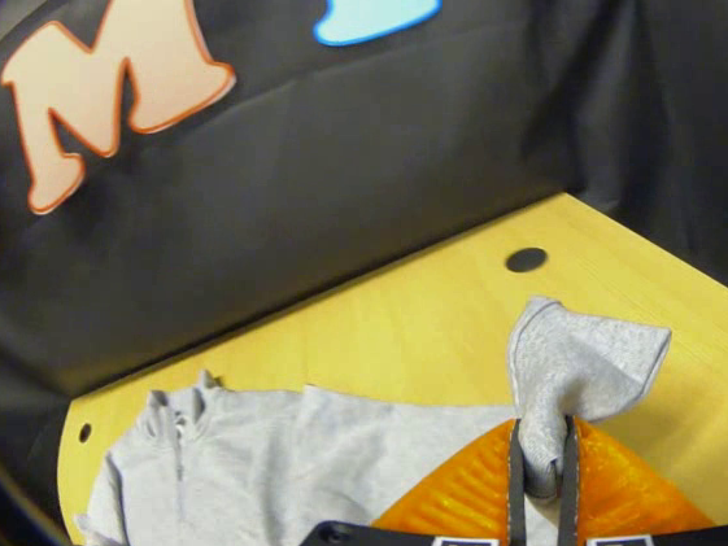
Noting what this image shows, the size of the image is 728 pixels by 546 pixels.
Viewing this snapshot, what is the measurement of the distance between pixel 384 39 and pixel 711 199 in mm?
510

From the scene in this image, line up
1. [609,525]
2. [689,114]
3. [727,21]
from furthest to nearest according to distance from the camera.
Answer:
[689,114] > [727,21] > [609,525]

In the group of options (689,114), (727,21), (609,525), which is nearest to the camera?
(609,525)

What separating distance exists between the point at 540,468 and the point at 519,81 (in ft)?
1.329

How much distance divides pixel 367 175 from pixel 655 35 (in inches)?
16.84

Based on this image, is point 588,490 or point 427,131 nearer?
point 588,490

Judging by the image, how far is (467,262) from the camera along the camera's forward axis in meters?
0.399

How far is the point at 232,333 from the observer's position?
0.513 meters

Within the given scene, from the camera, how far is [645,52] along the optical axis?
353 mm

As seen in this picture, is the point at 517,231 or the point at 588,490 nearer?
the point at 588,490

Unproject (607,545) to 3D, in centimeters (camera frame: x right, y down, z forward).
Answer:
(3.7, 6.1, 5.4)

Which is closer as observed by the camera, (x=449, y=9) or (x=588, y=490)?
(x=588, y=490)

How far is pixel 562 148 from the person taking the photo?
41.3 centimetres

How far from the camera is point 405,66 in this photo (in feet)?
1.155

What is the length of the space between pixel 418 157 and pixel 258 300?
0.826ft

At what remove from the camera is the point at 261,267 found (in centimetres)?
44.3

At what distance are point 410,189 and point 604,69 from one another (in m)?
0.272

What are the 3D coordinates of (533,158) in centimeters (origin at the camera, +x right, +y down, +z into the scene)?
(18.0, -14.4, 41.3)

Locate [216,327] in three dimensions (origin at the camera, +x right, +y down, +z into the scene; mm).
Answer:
(-194, 75, 501)

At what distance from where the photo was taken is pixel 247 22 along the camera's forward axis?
31.1 cm

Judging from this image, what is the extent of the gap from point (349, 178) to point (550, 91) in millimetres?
236

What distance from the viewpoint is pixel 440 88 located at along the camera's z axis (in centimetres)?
36.5

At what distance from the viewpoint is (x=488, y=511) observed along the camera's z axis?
81 millimetres
